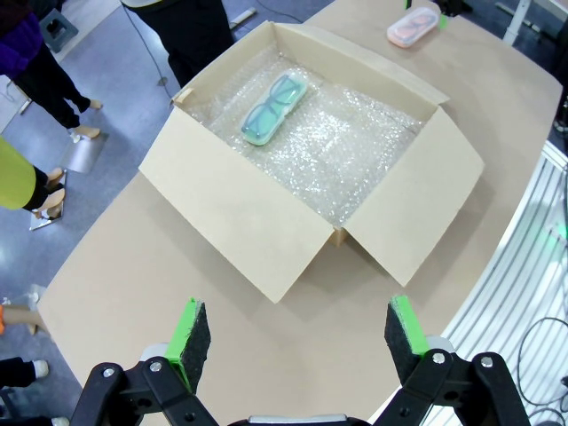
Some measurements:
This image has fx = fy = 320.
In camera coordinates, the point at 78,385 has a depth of 134 cm.
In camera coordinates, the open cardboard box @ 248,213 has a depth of 44 cm.
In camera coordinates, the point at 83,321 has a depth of 51 cm.
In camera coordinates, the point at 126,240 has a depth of 55 cm.
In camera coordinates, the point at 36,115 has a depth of 210 cm.
